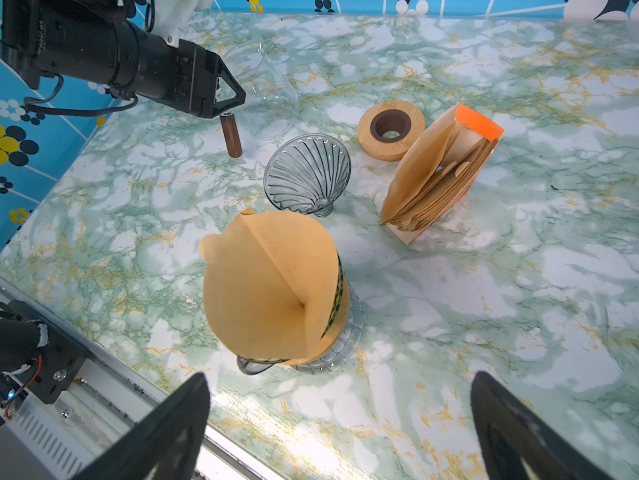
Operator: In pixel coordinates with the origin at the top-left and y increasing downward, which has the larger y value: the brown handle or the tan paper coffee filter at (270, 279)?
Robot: The tan paper coffee filter.
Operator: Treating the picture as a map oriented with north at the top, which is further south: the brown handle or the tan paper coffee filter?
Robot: The tan paper coffee filter.
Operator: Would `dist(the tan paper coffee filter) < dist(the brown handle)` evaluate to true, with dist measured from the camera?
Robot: Yes.
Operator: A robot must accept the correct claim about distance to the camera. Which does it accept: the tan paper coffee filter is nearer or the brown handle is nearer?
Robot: The tan paper coffee filter is nearer.
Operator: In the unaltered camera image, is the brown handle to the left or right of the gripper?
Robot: Left.
